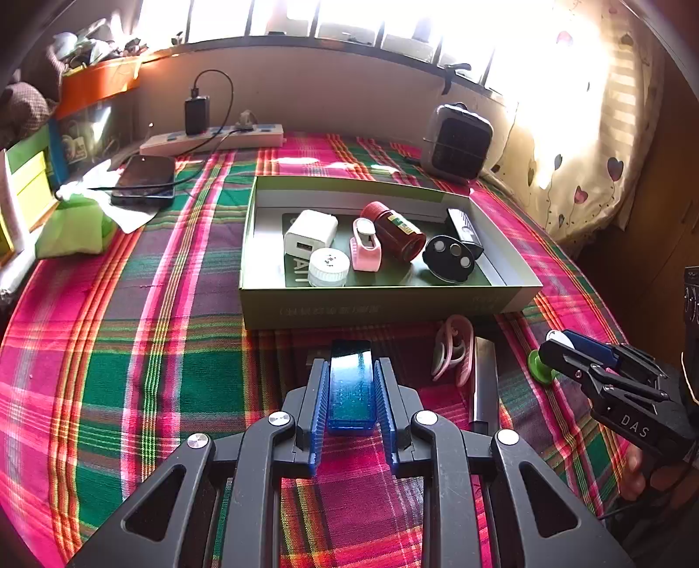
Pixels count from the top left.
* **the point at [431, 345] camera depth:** 17.5 centimeters
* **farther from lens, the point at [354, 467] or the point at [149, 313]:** The point at [149, 313]
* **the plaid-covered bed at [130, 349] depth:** 12.6 centimeters
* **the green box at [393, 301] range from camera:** 15.9 centimeters
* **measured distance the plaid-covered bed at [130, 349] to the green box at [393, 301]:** 16.9 centimeters
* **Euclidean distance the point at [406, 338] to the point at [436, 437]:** 10.7 centimeters
